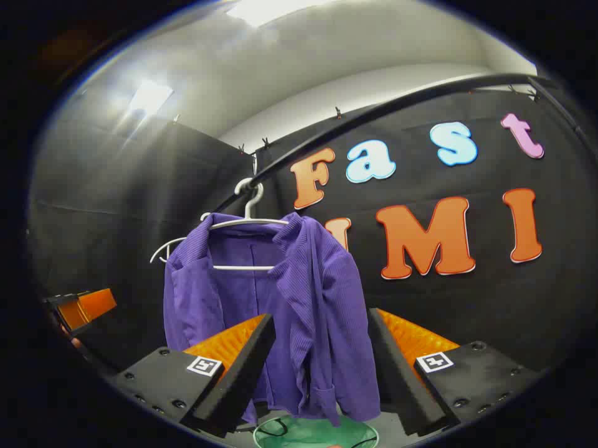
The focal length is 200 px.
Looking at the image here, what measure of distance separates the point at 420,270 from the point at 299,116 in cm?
223.8

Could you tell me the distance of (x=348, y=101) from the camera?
172.6 cm

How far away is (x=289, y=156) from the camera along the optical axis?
0.999 feet

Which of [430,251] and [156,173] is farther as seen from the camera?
[156,173]

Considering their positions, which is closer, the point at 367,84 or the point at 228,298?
the point at 228,298

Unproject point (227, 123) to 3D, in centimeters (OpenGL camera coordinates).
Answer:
(-117.8, 180.2, -267.1)

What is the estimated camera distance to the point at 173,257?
0.385 meters

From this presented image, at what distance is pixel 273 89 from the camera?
2.085 m

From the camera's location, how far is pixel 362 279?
0.810 m

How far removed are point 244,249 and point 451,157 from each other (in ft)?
2.976

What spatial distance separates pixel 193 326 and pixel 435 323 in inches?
32.40

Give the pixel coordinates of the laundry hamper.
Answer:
(316, 432)

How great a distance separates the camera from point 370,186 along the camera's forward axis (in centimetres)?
87.5

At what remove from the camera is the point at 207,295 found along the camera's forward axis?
35.2 cm

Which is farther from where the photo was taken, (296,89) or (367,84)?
(296,89)

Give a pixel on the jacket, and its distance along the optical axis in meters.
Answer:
(304,298), 0.294 meters

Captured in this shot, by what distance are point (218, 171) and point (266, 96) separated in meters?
1.901

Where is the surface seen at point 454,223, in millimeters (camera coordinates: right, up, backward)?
(602, 6, -610)

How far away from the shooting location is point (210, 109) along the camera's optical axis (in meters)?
2.255
